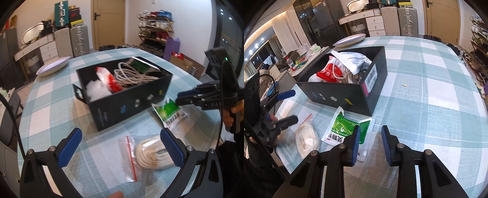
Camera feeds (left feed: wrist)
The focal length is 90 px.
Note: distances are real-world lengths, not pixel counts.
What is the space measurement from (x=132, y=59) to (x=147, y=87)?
66 millimetres

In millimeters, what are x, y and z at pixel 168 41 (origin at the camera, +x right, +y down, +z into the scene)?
(714, -893, 1059)

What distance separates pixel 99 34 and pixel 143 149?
2.545 meters

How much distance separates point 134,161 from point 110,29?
2.671 m

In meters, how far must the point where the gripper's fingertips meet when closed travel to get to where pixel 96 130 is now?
0.058

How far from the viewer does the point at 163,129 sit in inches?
4.00

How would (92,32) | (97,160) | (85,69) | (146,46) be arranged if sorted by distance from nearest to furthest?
(97,160) < (85,69) < (146,46) < (92,32)

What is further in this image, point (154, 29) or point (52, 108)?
point (154, 29)

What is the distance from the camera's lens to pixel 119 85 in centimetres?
18.4

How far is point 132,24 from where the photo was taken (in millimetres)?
1822

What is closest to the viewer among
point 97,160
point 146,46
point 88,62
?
point 97,160

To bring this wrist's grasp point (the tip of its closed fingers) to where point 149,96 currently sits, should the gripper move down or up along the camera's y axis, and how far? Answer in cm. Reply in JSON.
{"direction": "up", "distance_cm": 4.3}

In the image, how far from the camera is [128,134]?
159mm

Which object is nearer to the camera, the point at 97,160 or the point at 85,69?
the point at 97,160

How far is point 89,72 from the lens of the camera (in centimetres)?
19.9

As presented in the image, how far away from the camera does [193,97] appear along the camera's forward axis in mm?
147

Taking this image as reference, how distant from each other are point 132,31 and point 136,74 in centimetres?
249.4

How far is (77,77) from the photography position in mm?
298

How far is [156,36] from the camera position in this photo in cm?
123.6

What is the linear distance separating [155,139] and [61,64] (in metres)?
0.430

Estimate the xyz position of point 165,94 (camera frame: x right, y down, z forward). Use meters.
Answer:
(0.108, -0.016, 0.211)

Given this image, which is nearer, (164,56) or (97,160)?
(97,160)

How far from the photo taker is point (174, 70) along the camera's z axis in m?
0.367

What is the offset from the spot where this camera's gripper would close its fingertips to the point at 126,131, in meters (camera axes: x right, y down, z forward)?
(0.009, 0.019, 0.032)

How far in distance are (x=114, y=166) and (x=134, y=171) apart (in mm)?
32

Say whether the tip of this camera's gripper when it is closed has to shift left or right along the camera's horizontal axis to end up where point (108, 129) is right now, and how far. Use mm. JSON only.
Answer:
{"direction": "left", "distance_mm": 23}

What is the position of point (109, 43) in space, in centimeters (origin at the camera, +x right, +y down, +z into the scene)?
(-31.8, -156.1, 219.6)
